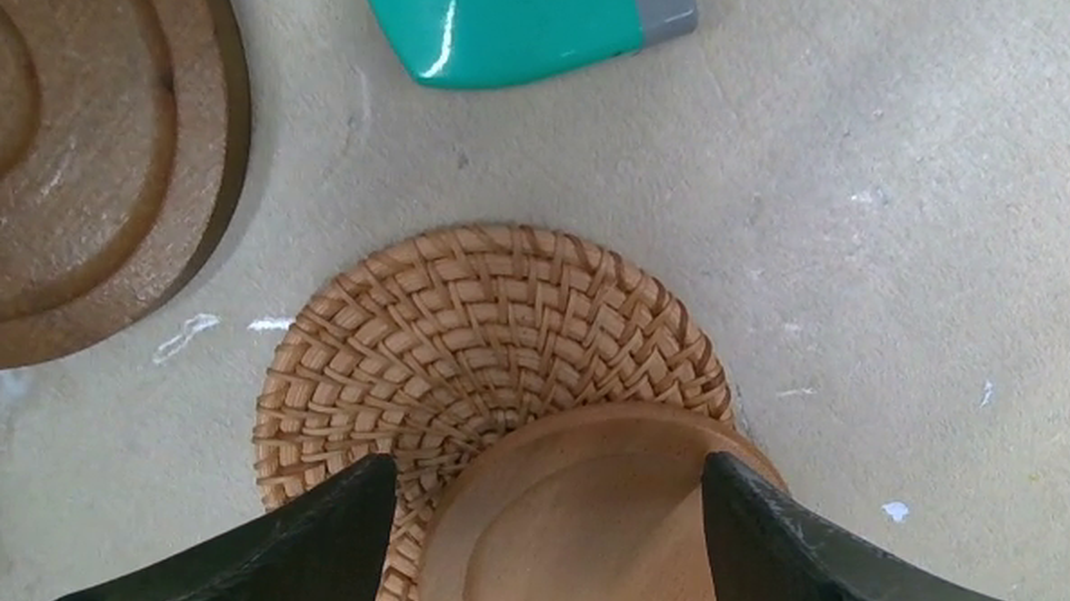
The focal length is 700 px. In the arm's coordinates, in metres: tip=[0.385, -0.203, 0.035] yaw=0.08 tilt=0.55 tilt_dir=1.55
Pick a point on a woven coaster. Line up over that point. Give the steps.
Woven coaster: at (470, 345)
Where the gripper would land: (547, 464)
Gap right in the image ~ -0.016 m
Gap up in the image ~ 0.024 m
Image right, in the arm's axes = (cos(yaw), sin(yaw)) = (cos(0.08), sin(0.08)) = (0.997, 0.080)
Image up, in the arm's axes = (-sin(yaw), cos(yaw)) = (-0.080, 0.997)
Move = gap right * image right + gap up * image up = -0.016 * (0.997, 0.080) + 0.024 * (-0.080, 0.997) = (-0.018, 0.023) m
Target = tip + move = (0.385, -0.203) + (-0.018, 0.023) = (0.367, -0.180) m
Distance to move = sqrt((-0.018)**2 + 0.023**2) = 0.029 m
Lined up already (within 0.02 m)? 0.029 >= 0.02, so no
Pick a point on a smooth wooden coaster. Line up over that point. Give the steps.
Smooth wooden coaster: at (578, 600)
Where the gripper would land: (547, 464)
Gap right in the image ~ 0.006 m
Gap up in the image ~ -0.036 m
Image right, in the arm's axes = (cos(yaw), sin(yaw)) = (cos(0.08), sin(0.08)) = (0.997, 0.080)
Image up, in the arm's axes = (-sin(yaw), cos(yaw)) = (-0.080, 0.997)
Move = gap right * image right + gap up * image up = 0.006 * (0.997, 0.080) + (-0.036) * (-0.080, 0.997) = (0.009, -0.035) m
Target = tip + move = (0.385, -0.203) + (0.009, -0.035) = (0.394, -0.238) m
Distance to move = sqrt(0.009**2 + (-0.035)**2) = 0.036 m
Lined up already (within 0.02 m)? 0.036 >= 0.02, so no
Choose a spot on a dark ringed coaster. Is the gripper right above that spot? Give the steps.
Dark ringed coaster: at (89, 110)
Where the gripper would land: (547, 464)
Gap right in the image ~ -0.083 m
Gap up in the image ~ 0.072 m
Image right, in the arm's axes = (cos(yaw), sin(yaw)) = (cos(0.08), sin(0.08)) = (0.997, 0.080)
Image up, in the arm's axes = (-sin(yaw), cos(yaw)) = (-0.080, 0.997)
Move = gap right * image right + gap up * image up = -0.083 * (0.997, 0.080) + 0.072 * (-0.080, 0.997) = (-0.089, 0.065) m
Target = tip + move = (0.385, -0.203) + (-0.089, 0.065) = (0.296, -0.138) m
Distance to move = sqrt((-0.089)**2 + 0.065**2) = 0.110 m
Lined up (within 0.02 m)? 0.110 >= 0.02, so no
